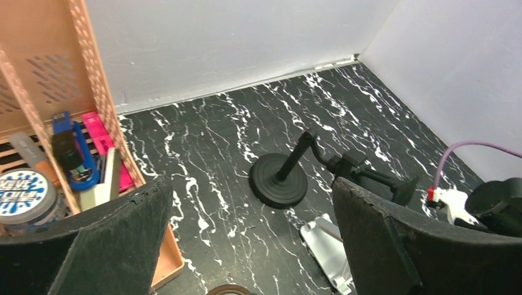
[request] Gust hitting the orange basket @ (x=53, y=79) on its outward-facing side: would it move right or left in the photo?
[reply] right
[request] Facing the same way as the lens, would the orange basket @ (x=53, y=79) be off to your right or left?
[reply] left
